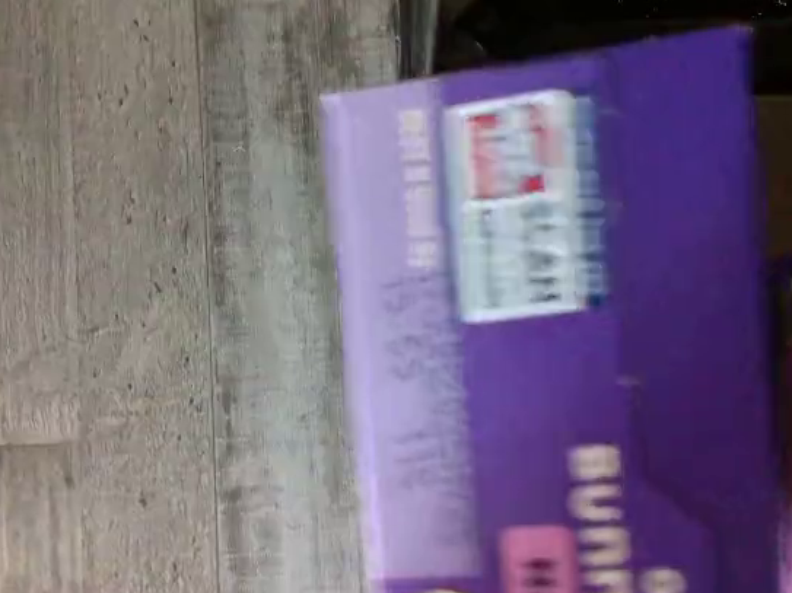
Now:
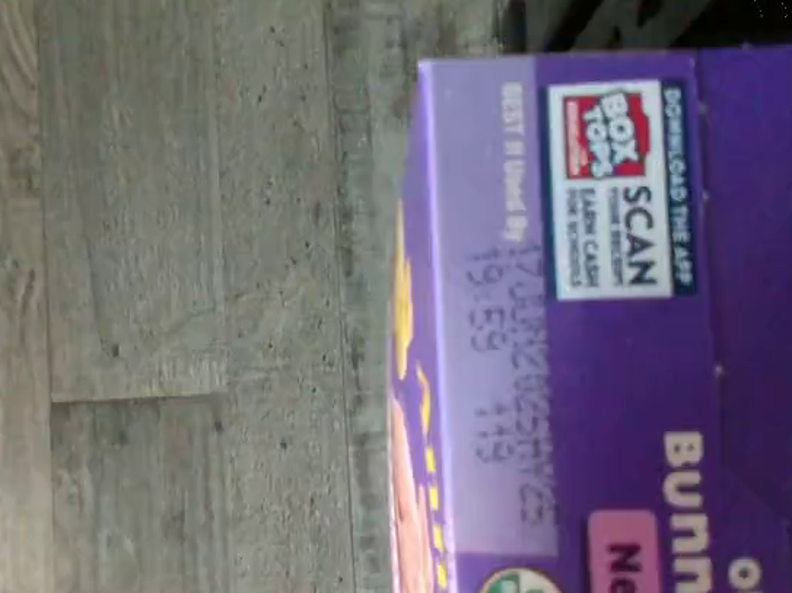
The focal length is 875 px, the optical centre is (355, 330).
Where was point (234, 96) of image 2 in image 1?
[91, 100]
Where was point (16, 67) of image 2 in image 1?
out of view
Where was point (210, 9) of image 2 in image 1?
[66, 1]
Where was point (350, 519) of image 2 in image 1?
[218, 588]
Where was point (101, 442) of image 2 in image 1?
out of view
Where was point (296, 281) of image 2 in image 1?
[161, 313]
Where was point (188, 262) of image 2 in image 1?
[38, 291]
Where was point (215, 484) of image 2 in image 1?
[64, 546]
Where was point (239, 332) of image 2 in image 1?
[95, 372]
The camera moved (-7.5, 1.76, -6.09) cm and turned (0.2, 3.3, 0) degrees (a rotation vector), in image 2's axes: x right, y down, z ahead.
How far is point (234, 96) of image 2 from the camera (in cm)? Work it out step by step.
Same point in image 1: (91, 100)
Lens distortion: small
Corrected for the turn = (91, 100) rotated by (-0.2, -3.3, 0) degrees = (35, 99)
Disparity in x = 35 − 234 = -199 px
Pixels from centre = 35 − 355 = -320 px
Depth = (focal length × move right − pixels from centre × move ahead) / disparity = (875 × (-7.5) − (-320) × (-6.09)) / (-199) = (-6562.5 − 1948.8) / (-199) = -8511.3 / (-199) = 42.8 cm
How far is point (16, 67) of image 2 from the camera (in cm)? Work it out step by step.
Same point in image 1: out of view, so can't triangulate
Estimated depth ≈ 43.3 cm
